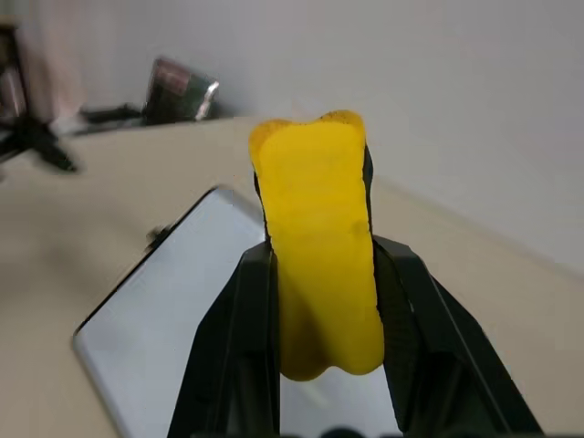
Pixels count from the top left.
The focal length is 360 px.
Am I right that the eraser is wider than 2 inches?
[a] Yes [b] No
[b] No
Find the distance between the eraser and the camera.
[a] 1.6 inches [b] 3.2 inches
[b] 3.2 inches
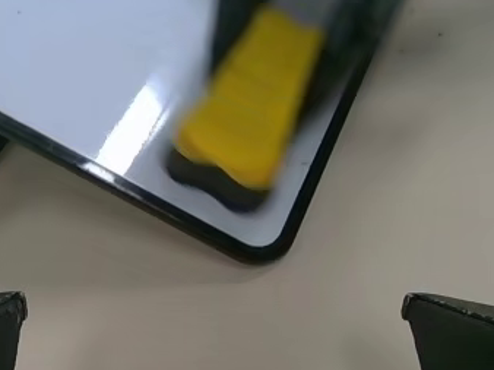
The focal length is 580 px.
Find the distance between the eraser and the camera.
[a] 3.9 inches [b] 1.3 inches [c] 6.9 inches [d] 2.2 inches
[c] 6.9 inches
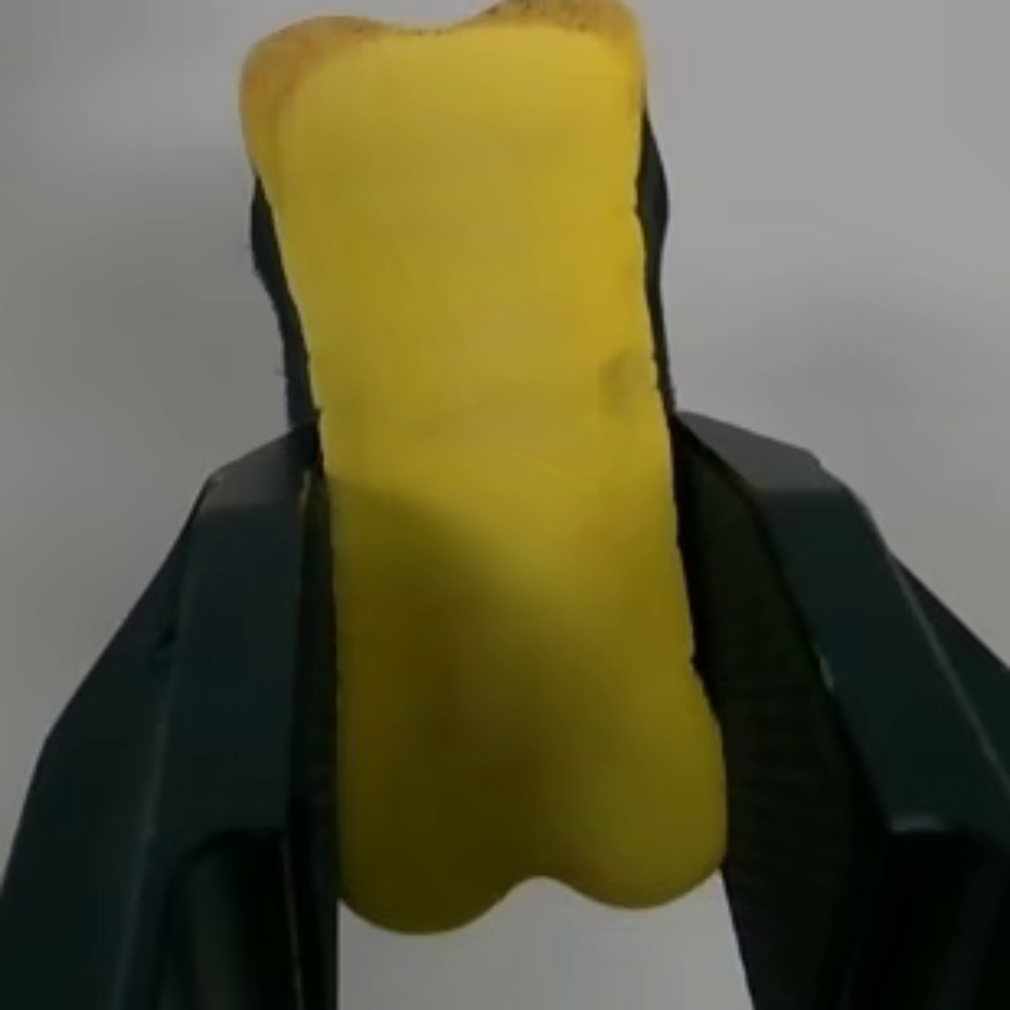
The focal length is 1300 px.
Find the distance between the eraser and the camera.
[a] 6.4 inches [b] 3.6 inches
[b] 3.6 inches
